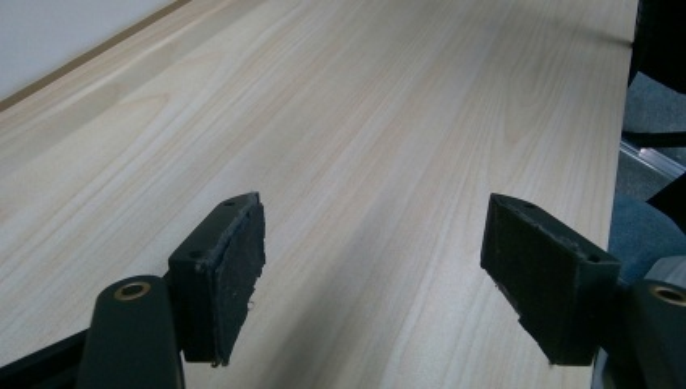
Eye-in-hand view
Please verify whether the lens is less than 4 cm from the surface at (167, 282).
No
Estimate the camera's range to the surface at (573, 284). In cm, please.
6.9 cm
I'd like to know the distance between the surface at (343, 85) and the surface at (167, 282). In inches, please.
6.5 in
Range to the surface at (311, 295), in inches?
5.8 in
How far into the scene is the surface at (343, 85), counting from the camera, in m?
0.207 m
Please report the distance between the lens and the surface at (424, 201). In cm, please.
18.0 cm
